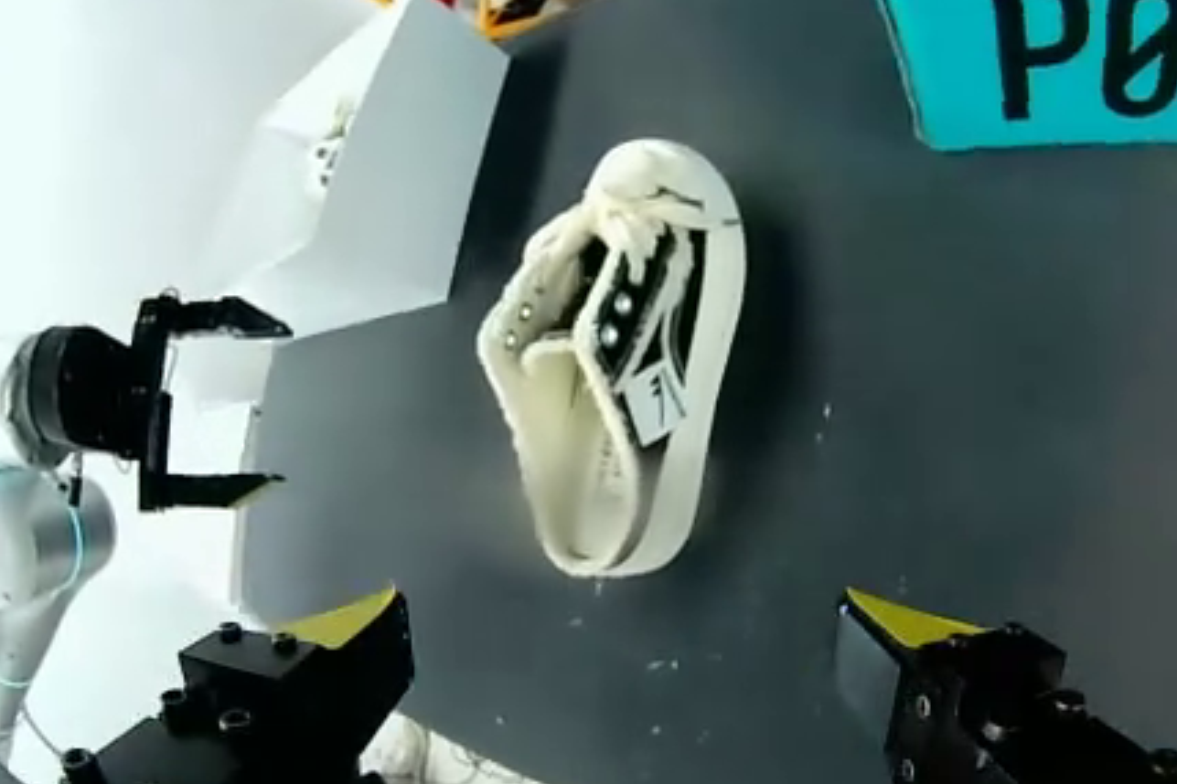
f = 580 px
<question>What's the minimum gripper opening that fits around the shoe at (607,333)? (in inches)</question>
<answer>For the shoe at (607,333), the width is 5.2 in.</answer>
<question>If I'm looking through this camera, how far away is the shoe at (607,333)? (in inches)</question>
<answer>The z-distance from the camera to the shoe at (607,333) is 10.3 in.</answer>
